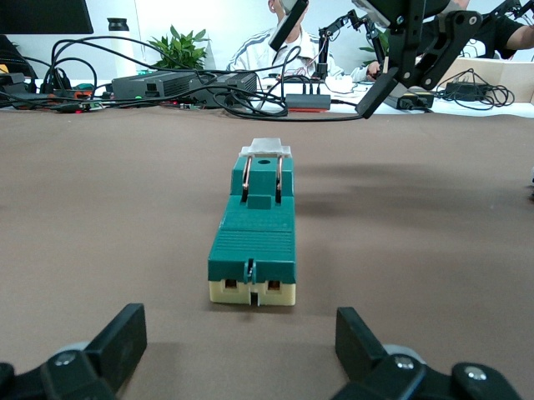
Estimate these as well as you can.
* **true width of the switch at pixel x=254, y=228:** 0.04 meters
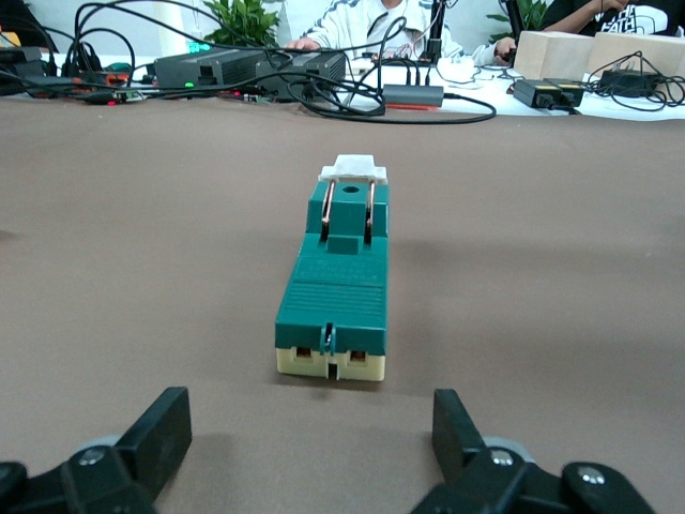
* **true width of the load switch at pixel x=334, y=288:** 0.04 meters
